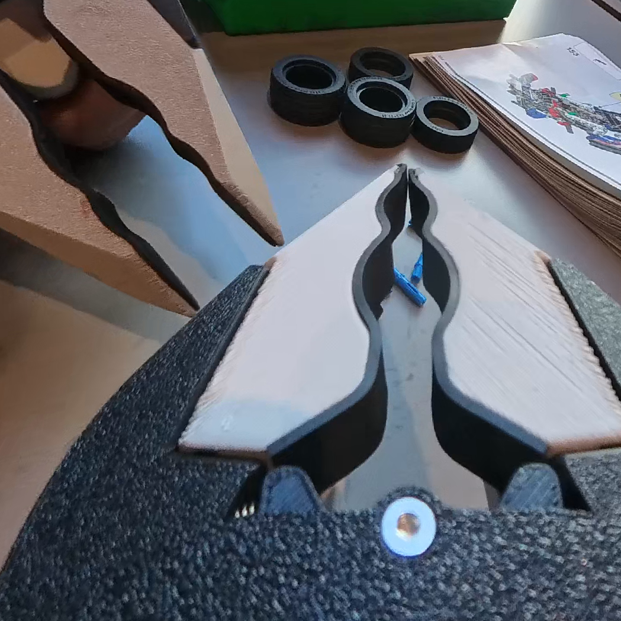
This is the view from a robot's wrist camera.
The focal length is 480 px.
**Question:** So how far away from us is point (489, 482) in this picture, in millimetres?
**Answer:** It's 75 mm away.

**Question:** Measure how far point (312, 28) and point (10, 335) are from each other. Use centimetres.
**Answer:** Looks like 26.9 cm.

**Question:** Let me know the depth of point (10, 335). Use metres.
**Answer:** Approximately 0.197 m.

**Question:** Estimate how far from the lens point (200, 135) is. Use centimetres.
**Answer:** Estimated at 14.4 cm.

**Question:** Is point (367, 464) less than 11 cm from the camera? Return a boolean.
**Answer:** false

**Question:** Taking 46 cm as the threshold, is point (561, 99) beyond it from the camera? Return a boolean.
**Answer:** false

